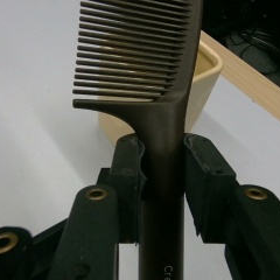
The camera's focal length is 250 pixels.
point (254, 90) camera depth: 39.6 cm.
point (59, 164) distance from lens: 25.0 cm.
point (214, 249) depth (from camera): 22.3 cm.
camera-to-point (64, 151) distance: 26.0 cm.
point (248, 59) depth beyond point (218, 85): 118.4 cm.
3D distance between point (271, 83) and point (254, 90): 4.2 cm.
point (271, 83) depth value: 41.3 cm.
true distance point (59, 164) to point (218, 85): 24.1 cm.
